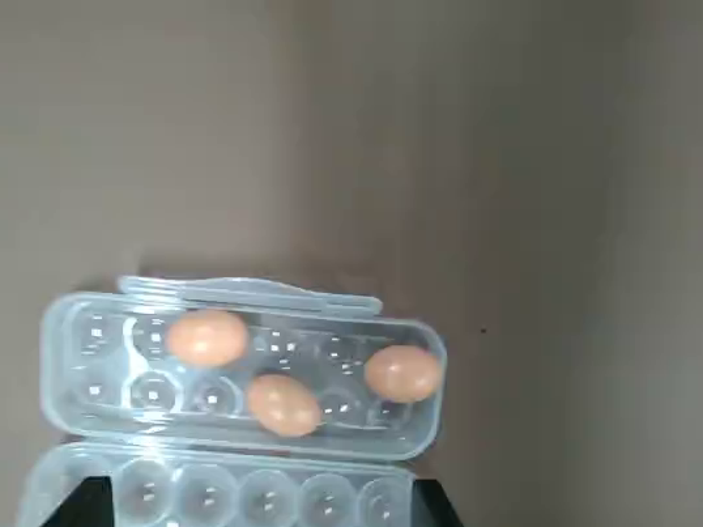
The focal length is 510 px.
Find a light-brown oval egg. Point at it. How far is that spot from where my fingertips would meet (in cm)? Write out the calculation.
Where the fingertips would meet: pixel (265, 485), depth ≈ 15.6 cm
Light-brown oval egg: pixel (207, 339), depth ≈ 35.7 cm
Forward = object depth - fingertip depth = 35.7 - 15.6 = 20.1 cm
Right of the fingertips ≈ -5.2 cm
Down from the fingertips ≈ -3.8 cm
Total distance = √(forward² + right² + down²) = √(20.1² + (-5.2)² + (-3.8)²) = 21.1 cm
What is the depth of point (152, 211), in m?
0.38
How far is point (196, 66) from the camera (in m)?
0.36
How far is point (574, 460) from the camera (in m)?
0.41
